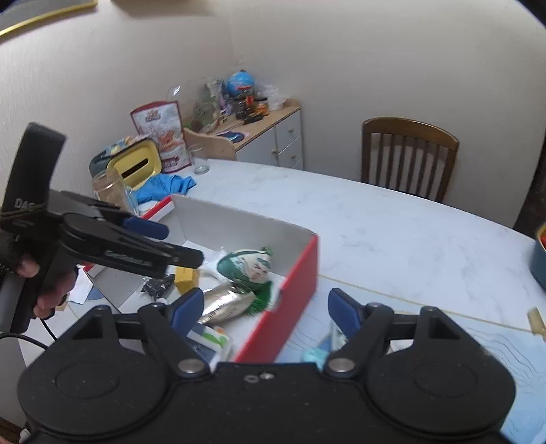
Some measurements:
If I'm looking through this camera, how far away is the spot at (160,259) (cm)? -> Around 17.2 centimetres
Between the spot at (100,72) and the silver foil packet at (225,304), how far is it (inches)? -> Around 32.1 inches
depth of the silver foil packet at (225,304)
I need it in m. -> Around 0.323 metres
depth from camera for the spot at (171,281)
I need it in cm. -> Around 39.9 centimetres
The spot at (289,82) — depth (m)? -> Around 1.080 metres
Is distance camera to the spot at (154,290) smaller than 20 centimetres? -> No
